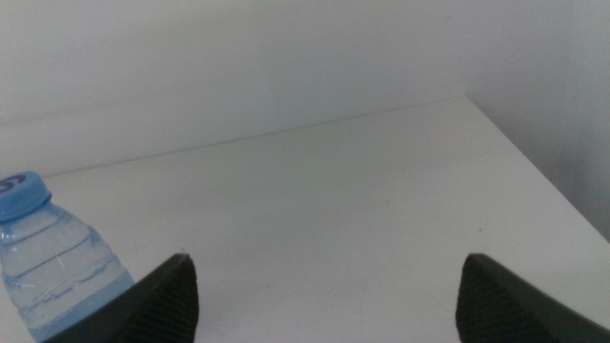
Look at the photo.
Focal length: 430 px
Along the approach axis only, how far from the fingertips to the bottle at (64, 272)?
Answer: 10.7 centimeters from the fingertips.
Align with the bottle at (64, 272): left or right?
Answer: left
